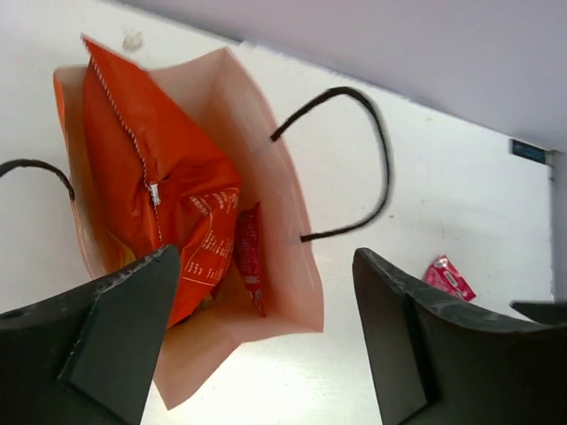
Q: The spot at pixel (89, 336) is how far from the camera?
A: Maybe 3.2 in.
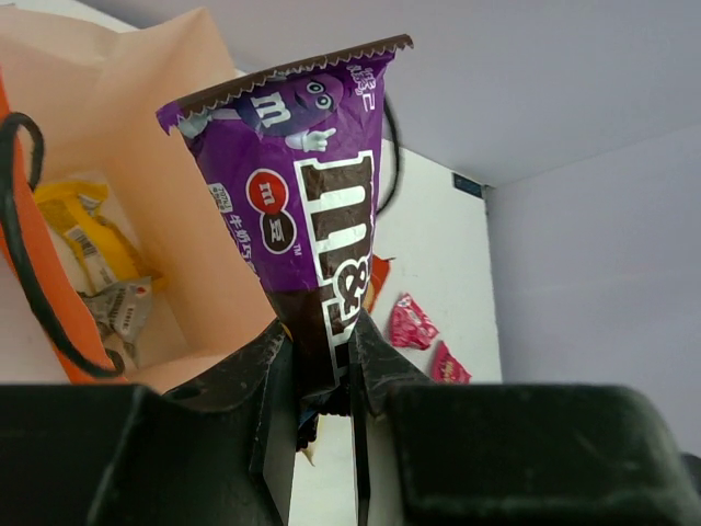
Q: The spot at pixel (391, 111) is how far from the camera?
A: Maybe 26.8 in.
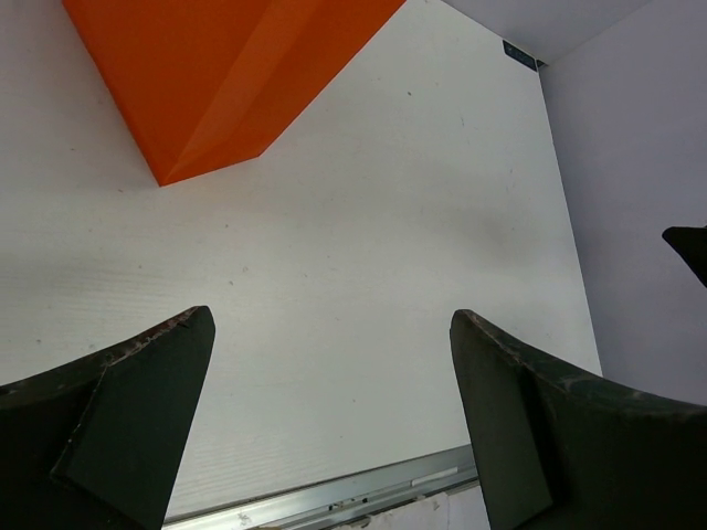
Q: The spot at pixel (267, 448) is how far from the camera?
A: Maybe 15.3 in.
